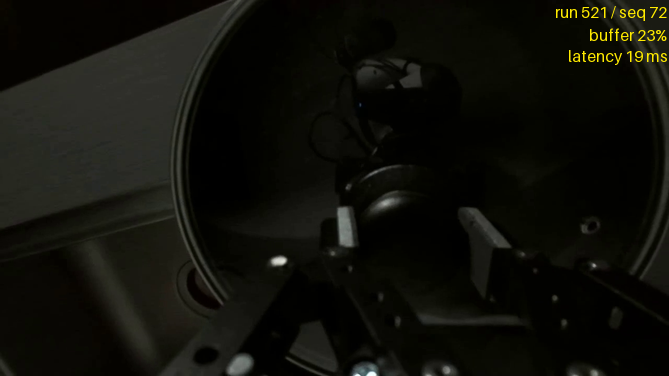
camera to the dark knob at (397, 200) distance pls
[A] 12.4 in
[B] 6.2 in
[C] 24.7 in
B
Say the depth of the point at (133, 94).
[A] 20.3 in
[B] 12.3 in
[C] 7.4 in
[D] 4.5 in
B
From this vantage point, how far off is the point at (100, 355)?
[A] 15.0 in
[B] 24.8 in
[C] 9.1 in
B
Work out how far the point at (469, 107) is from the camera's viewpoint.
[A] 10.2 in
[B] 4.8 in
A
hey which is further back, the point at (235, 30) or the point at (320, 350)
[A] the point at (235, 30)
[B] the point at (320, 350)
B
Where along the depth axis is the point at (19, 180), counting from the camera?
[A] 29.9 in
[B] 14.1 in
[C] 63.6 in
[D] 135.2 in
B
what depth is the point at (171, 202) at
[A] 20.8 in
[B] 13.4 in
B
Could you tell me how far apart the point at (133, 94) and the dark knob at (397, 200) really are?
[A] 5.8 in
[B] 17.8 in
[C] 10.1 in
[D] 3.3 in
C
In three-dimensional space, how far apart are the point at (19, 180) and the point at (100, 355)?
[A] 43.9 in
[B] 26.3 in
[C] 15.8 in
C
